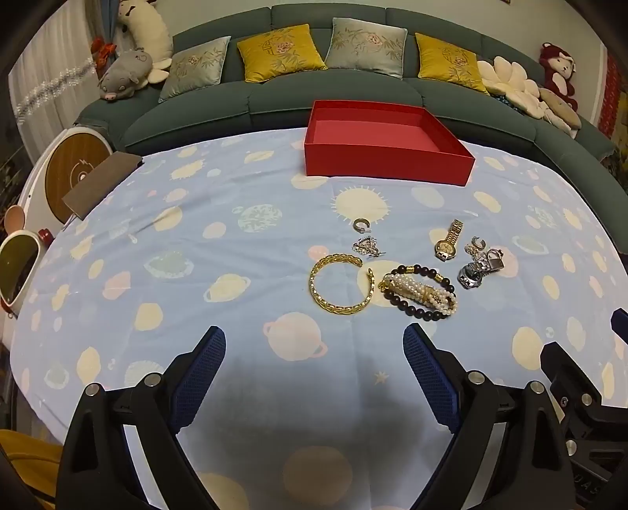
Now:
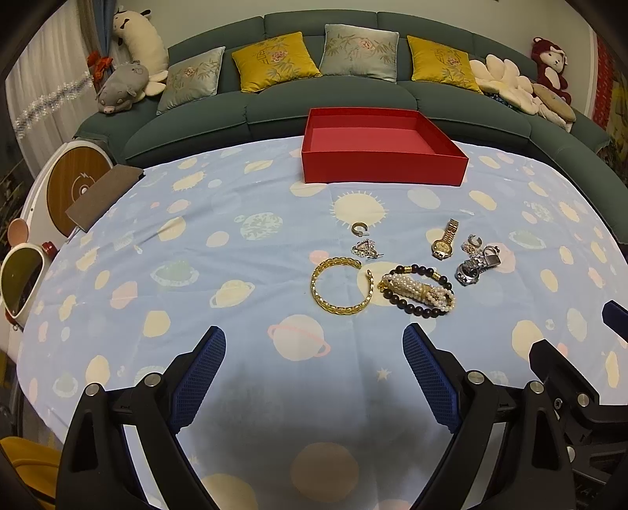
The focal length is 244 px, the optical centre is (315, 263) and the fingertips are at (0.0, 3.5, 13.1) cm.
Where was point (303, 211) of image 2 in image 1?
[303, 204]
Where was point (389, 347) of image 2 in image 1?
[389, 347]
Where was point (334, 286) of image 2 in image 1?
[333, 283]
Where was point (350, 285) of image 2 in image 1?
[350, 284]
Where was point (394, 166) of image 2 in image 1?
[399, 162]
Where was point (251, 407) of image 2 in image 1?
[243, 406]
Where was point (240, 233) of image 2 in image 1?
[238, 224]
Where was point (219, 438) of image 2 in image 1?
[211, 436]
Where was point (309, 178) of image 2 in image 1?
[310, 171]
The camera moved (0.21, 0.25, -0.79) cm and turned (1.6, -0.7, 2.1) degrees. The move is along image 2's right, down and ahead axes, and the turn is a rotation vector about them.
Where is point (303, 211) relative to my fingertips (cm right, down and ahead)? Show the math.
Same point in image 1: (303, 204)
Lens distortion: small
Corrected for the turn = (303, 204) rotated by (-1.6, 0.7, -2.1) degrees = (304, 212)
Shift in x = 304 - 303 = 1 px, too small to triangulate
Depth ≈ 29.1 cm
Right of the camera ≈ -1.4 cm
Down from the camera ≈ -6.4 cm
From the fingertips = (right, down, depth) - fingertips = (-1.4, -6.4, 29.1) - (0.0, 3.5, 13.1) = (-1.4, -9.9, 16.0) cm
Between the fingers? no
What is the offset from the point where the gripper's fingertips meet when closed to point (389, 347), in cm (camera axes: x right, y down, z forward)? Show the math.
Same point in image 1: (389, 347)
Lens distortion: small
Corrected for the turn = (389, 347) rotated by (-1.6, 0.7, -2.1) degrees = (396, 352)
Shift in x = 396 - 389 = 7 px, too small to triangulate
Depth ≈ 17.9 cm
Right of the camera ≈ 5.9 cm
Down from the camera ≈ 6.6 cm
From the fingertips = (right, down, depth) - fingertips = (5.9, 6.6, 17.9) - (0.0, 3.5, 13.1) = (5.9, 3.1, 4.8) cm
Between the fingers? no
